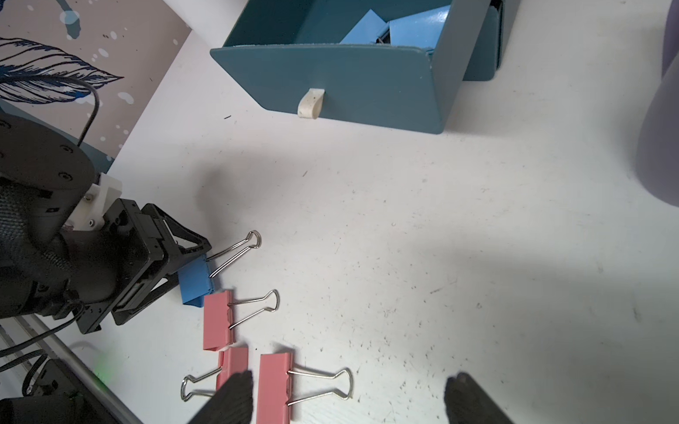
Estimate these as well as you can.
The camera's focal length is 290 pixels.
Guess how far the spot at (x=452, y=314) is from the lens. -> 22.2 centimeters
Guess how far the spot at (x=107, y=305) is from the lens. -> 23.4 centimeters
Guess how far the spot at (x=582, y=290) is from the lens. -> 19.5 centimeters
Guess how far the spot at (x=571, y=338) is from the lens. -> 18.8 centimeters
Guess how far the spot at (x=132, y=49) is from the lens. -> 59.6 centimeters
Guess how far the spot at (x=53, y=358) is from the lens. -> 38.2 centimeters
